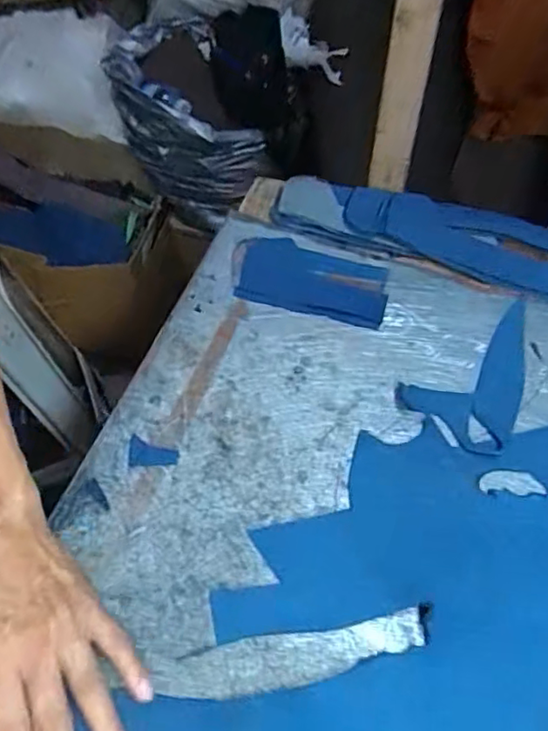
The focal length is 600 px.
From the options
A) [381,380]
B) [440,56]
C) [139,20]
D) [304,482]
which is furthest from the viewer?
[139,20]

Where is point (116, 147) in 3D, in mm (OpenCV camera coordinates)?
(-430, -595, 1651)

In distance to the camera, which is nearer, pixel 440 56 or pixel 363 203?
pixel 363 203

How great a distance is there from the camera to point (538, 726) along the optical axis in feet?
1.21

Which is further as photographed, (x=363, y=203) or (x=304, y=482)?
(x=363, y=203)

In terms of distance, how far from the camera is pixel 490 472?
46.0cm

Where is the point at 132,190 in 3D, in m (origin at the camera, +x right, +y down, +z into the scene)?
(-0.395, -0.490, 1.693)

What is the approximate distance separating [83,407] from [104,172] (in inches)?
28.82

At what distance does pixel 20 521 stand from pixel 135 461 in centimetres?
10.0

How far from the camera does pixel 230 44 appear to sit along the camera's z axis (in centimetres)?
138.5

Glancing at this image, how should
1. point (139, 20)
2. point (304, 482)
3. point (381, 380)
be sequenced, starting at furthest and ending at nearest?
1. point (139, 20)
2. point (381, 380)
3. point (304, 482)

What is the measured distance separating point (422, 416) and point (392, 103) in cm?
30.4

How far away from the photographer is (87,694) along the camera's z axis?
1.171 feet

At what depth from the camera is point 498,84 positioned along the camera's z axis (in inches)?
48.11

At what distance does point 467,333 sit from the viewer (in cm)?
53.9

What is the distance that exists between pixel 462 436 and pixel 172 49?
4.523 feet

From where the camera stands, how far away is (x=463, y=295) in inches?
22.21

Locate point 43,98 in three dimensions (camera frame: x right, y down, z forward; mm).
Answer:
(-622, -724, 1638)

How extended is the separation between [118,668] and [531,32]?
1.28 meters

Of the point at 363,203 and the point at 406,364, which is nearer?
the point at 406,364

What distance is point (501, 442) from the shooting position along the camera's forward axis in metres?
0.47

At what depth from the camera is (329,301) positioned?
554 mm

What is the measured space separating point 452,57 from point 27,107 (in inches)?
44.26
